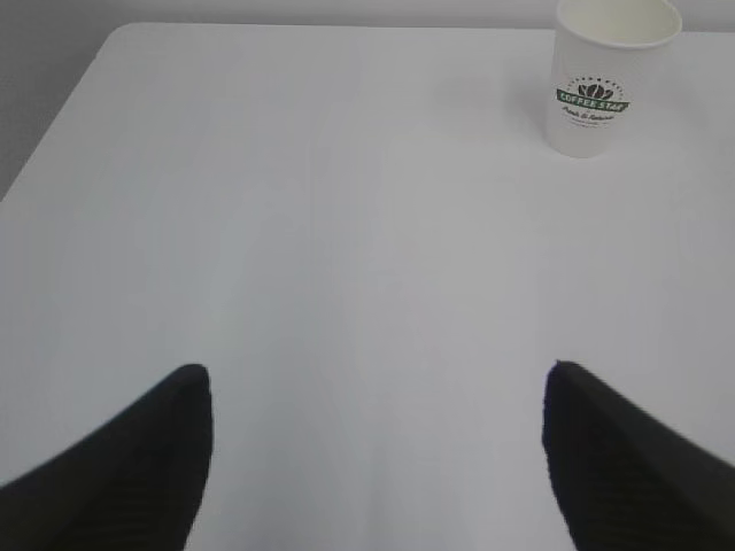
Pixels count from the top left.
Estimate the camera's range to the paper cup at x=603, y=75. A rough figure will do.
44cm
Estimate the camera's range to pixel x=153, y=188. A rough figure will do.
50cm
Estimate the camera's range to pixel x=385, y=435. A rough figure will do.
36cm
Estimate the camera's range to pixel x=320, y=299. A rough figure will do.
42cm
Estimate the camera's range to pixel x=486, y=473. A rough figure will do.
34cm
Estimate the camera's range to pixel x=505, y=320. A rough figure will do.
41cm
